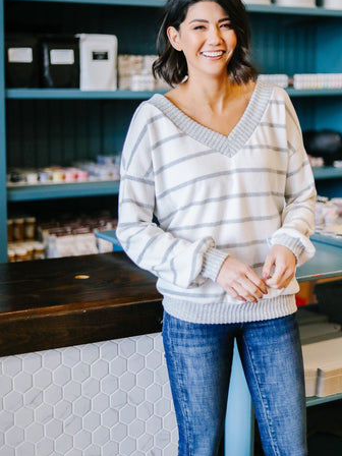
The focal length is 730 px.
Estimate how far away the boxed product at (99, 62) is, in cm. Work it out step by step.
Opposite edges: (97, 34), (97, 91)
True span ≈ 28.3 cm
Span in the image = 91 − 34 = 57 px
Distance = focal length × true span ÷ span in the image = 730 × 28.3 ÷ 57 = 362.4 cm
